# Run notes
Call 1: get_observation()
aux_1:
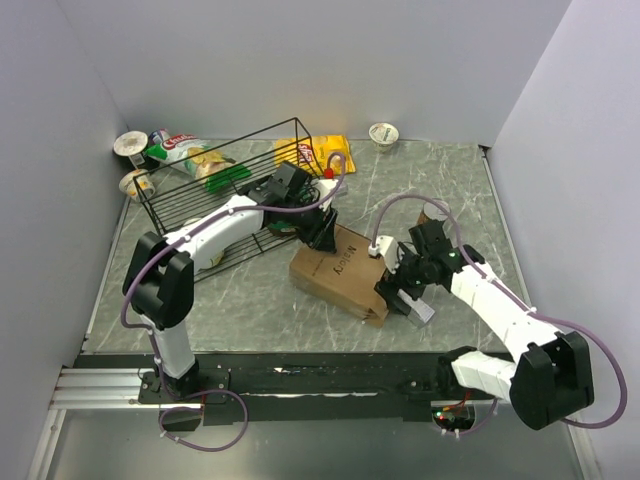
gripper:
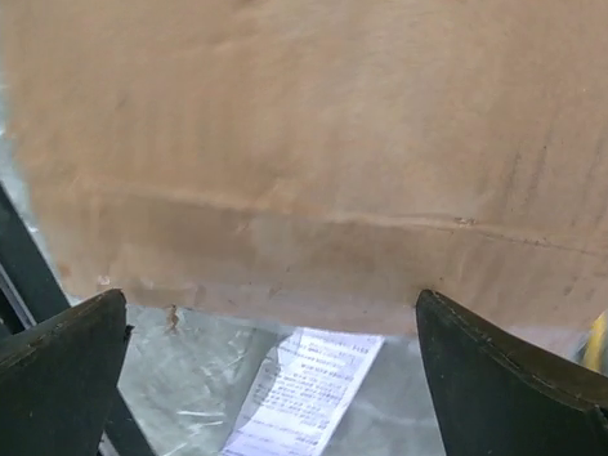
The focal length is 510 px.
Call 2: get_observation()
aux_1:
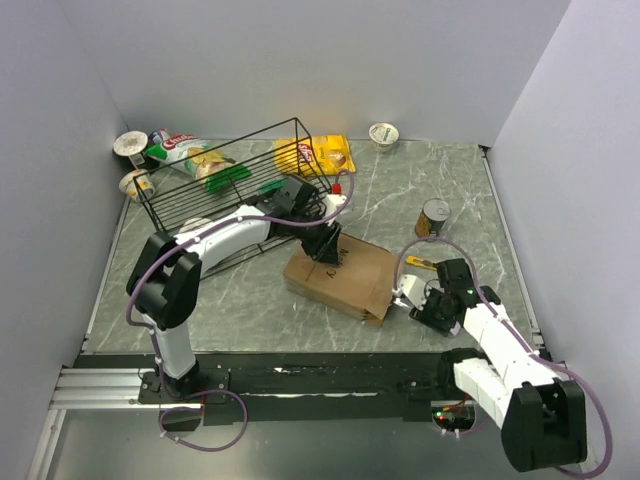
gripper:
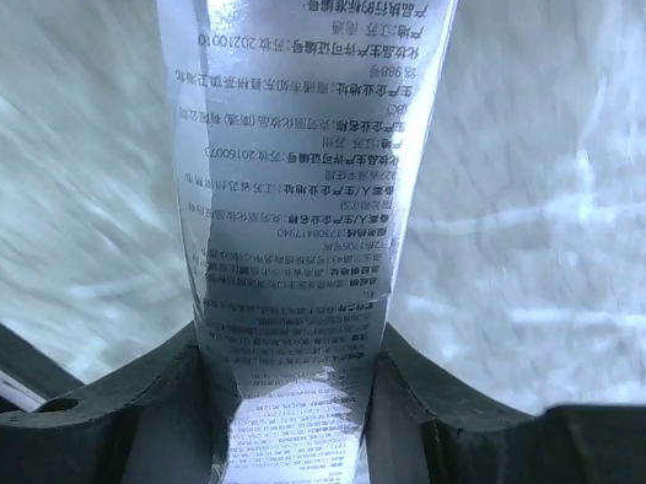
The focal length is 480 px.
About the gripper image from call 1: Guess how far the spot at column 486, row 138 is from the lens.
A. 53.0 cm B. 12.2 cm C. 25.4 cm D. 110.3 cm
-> B. 12.2 cm
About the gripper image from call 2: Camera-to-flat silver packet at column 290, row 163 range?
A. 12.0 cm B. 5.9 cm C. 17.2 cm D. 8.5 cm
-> D. 8.5 cm
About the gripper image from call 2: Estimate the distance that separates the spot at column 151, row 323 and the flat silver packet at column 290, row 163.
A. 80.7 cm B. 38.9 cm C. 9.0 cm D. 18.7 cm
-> C. 9.0 cm
